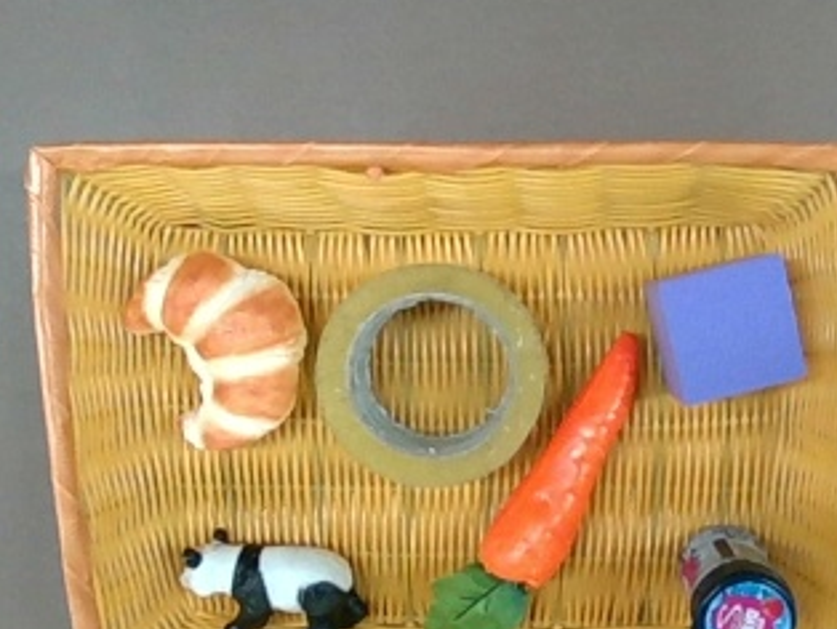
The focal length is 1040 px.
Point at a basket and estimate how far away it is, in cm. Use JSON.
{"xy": [566, 222], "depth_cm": 53.3}
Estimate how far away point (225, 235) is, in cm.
54.1
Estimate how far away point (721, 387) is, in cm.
49.0
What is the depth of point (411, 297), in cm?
49.9
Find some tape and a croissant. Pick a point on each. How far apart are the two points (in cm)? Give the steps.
Tape: at (419, 459), depth ≈ 50.9 cm
Croissant: at (235, 321), depth ≈ 49.8 cm
Gap across the image ≈ 11.0 cm
Depth gap = 50.9 − 49.8 = 1.1 cm
Straight-line distance = √(gap across the image² + depth gap²) = √(11.0² + 1.1²) = 11.1 cm
